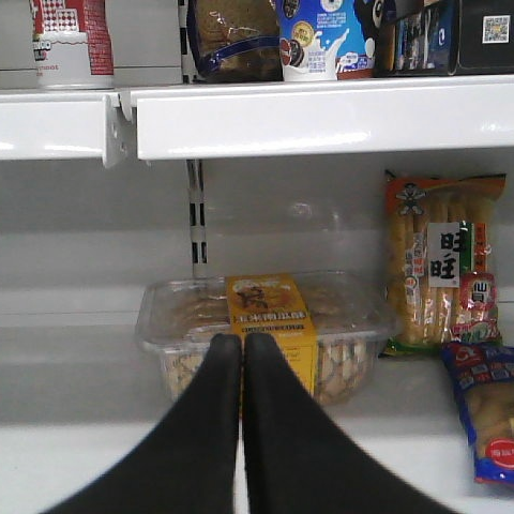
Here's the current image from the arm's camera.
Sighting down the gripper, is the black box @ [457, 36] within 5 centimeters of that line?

no

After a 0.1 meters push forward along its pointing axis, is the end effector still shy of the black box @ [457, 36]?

yes

